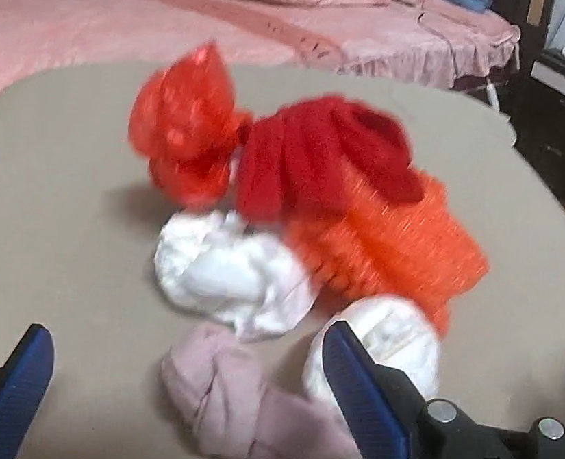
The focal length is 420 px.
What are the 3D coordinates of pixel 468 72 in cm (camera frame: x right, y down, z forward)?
(64.5, -50.2, 124.2)

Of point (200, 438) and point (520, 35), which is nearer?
point (200, 438)

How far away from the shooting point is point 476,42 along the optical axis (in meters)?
1.250

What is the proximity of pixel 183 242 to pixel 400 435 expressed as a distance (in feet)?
0.434

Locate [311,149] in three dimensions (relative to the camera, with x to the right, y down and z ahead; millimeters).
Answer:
(14, -35, 184)

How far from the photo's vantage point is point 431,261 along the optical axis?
17.6cm

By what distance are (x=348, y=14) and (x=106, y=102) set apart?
973mm

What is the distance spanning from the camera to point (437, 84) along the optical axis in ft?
3.768

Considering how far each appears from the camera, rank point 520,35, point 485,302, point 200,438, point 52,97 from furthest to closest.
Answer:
1. point 520,35
2. point 52,97
3. point 485,302
4. point 200,438

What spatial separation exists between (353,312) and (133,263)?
0.118 metres

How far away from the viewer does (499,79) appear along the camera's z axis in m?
1.418

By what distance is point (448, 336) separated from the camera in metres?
0.204

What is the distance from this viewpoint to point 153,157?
186 mm

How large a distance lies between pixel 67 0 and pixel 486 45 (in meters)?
1.426

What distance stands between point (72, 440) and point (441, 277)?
164 millimetres

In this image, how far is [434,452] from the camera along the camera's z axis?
0.233ft

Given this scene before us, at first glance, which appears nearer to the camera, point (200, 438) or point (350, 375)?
point (350, 375)

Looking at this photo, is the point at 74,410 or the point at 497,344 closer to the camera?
the point at 74,410

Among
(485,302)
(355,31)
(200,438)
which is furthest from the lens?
(355,31)

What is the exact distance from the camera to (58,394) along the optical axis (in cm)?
14.5

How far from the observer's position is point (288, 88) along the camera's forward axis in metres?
0.406

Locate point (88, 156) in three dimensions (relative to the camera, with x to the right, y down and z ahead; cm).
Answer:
(-14.0, -5.3, 27.8)

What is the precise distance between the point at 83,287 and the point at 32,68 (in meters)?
0.552
